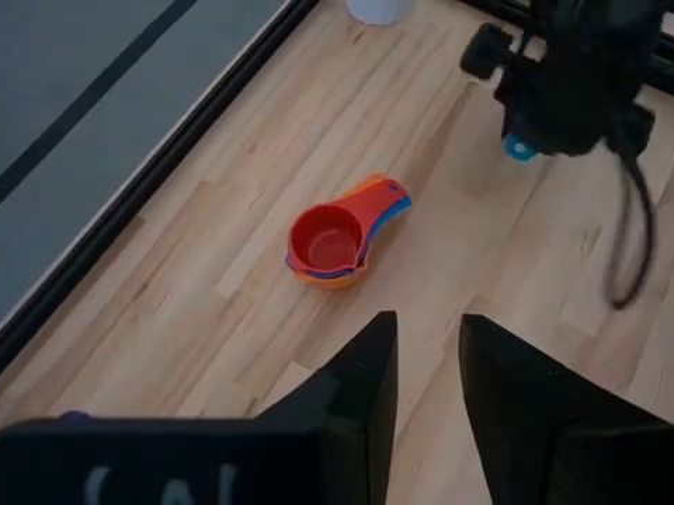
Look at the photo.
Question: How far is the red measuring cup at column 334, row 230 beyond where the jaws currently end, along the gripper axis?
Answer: 0.372 metres

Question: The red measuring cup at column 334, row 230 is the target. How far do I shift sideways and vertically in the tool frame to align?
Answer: 0.073 metres to the left and 0.085 metres down

